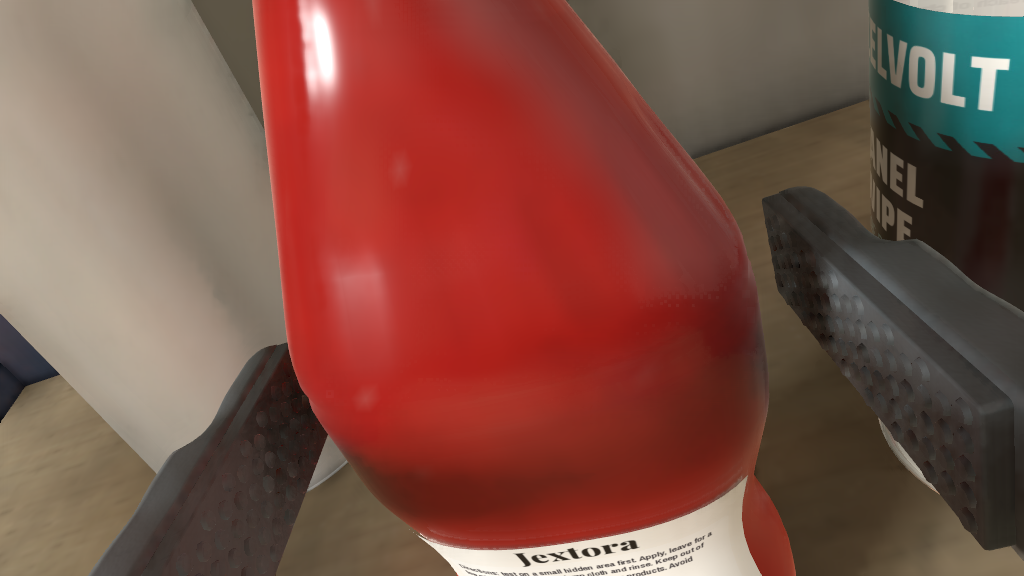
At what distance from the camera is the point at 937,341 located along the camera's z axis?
0.271ft

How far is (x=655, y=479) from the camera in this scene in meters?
0.106

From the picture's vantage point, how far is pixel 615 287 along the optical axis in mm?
88

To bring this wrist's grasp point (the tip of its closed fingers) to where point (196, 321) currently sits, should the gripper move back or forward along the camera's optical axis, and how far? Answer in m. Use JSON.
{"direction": "forward", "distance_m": 0.080}

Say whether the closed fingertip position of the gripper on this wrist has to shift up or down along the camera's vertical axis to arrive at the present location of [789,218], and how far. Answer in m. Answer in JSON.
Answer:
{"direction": "up", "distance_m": 0.018}

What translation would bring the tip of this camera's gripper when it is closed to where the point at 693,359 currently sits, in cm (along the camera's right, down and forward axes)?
(2.1, 0.4, -5.1)

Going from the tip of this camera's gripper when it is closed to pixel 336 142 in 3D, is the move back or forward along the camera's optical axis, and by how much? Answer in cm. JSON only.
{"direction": "back", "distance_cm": 6.5}

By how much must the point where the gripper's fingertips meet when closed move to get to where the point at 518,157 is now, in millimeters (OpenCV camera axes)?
(-3, -21, -65)

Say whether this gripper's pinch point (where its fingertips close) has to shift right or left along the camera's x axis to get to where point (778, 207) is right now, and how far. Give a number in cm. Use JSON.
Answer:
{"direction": "right", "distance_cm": 4.6}

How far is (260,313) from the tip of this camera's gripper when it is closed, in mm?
131

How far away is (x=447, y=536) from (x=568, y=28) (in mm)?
87

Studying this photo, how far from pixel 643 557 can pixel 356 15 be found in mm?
100

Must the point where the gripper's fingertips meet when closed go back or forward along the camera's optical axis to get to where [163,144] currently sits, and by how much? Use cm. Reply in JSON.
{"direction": "forward", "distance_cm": 5.9}

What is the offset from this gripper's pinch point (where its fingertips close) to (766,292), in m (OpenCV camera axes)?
(0.101, -0.004, 0.136)

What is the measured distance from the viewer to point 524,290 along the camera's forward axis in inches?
3.47

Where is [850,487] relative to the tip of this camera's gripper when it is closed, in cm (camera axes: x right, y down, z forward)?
(9.8, 5.4, 6.0)

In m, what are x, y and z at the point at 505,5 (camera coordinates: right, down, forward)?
(-0.001, -0.032, 0.077)

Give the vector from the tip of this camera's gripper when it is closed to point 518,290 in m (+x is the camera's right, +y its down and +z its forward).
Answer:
(-0.003, -0.005, -0.058)

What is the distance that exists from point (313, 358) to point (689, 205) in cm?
5.8

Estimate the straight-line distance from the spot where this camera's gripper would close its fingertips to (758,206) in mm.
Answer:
221
